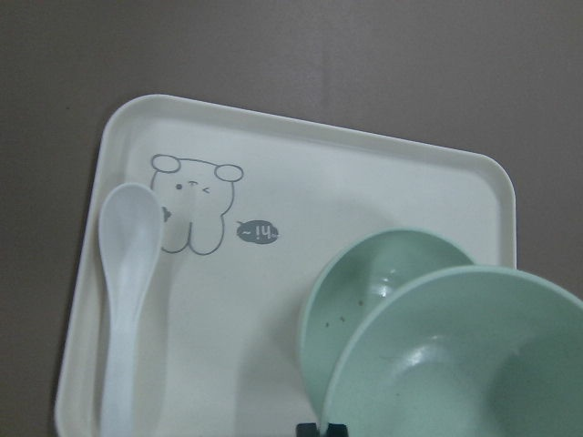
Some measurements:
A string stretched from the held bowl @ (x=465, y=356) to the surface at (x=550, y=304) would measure two inches.
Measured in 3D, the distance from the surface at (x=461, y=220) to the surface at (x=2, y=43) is thirteen inches.
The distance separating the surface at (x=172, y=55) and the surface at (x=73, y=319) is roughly seven inches.
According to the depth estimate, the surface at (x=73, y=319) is nine inches from the camera.
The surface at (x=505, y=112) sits fourteen inches from the camera.
